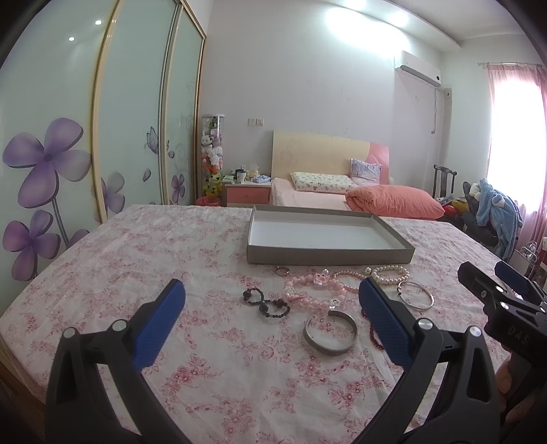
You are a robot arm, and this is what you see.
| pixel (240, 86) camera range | 2.00 m |
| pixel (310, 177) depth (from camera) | 2.13 m |
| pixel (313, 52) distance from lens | 1.86 m |
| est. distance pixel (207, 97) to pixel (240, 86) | 0.40 m |
